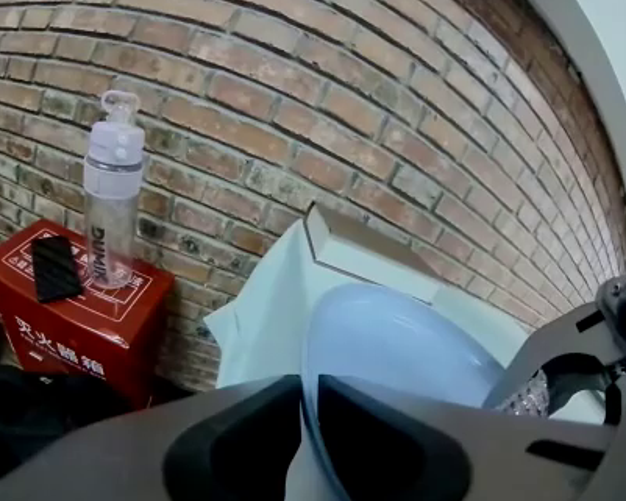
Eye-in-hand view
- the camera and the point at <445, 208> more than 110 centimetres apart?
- No.
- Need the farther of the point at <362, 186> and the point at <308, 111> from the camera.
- The point at <362, 186>.
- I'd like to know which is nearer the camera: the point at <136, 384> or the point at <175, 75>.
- The point at <175, 75>.
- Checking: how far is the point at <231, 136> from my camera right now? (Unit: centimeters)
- 36.4 centimetres.
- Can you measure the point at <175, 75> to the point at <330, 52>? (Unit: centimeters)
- 25.7 centimetres.
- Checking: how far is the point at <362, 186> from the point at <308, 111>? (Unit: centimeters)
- 16.4 centimetres.
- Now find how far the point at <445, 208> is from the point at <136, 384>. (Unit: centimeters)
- 73.4 centimetres.
